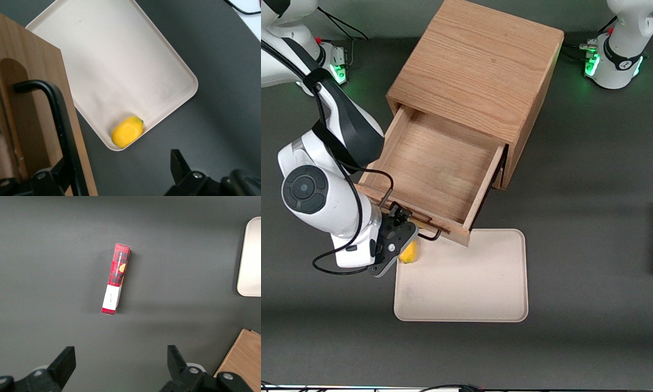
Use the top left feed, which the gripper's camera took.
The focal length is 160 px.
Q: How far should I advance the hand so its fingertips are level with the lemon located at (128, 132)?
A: approximately 18 centimetres
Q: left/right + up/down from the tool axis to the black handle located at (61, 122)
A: 4 centimetres to the left, then 4 centimetres up
